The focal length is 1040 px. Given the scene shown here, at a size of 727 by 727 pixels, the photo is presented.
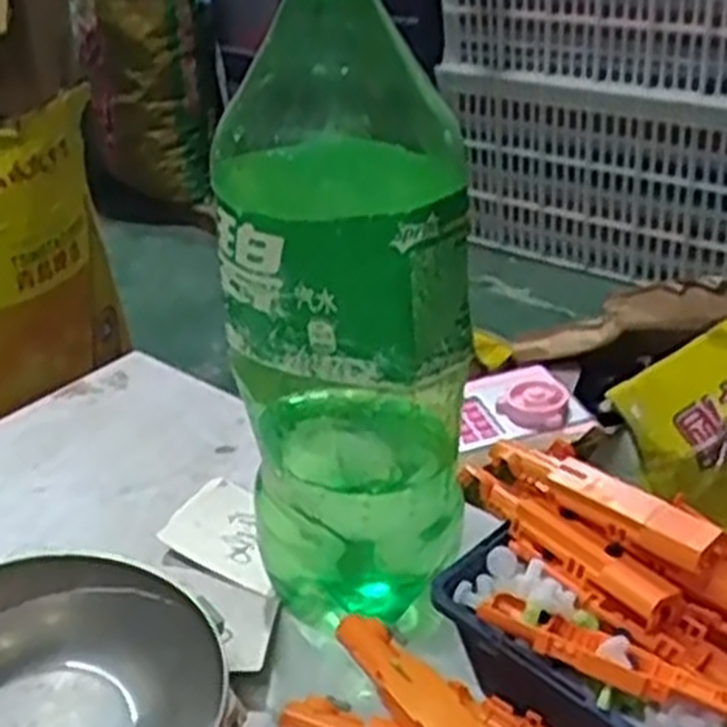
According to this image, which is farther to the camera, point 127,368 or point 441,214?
point 127,368

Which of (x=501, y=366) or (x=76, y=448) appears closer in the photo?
(x=76, y=448)

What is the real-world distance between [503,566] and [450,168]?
173mm

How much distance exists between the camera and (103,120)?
2.31 m

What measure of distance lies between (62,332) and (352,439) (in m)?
0.72

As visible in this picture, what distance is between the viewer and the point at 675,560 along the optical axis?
1.395 ft

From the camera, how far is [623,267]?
2028 millimetres

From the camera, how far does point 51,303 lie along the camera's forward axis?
1144 mm

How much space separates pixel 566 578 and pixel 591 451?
156mm

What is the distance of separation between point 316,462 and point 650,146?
4.752 feet

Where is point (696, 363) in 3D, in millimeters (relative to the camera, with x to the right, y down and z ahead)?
(193, 1, 614)

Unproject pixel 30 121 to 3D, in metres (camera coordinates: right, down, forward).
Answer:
(-0.334, -0.241, 1.048)

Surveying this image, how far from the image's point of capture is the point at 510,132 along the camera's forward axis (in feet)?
6.64

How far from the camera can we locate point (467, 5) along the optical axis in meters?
1.91

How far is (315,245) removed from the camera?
403 millimetres

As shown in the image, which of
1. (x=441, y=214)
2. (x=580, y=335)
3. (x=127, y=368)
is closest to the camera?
(x=441, y=214)

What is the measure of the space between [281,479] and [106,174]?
201.6cm

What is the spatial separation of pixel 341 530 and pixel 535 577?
94mm

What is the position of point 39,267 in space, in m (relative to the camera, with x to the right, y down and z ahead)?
(-0.346, -0.102, 1.106)

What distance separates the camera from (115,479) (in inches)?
25.01

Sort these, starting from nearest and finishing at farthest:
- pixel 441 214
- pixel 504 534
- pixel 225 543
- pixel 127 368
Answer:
pixel 441 214 → pixel 504 534 → pixel 225 543 → pixel 127 368

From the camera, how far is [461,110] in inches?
81.87

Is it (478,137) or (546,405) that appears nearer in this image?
(546,405)
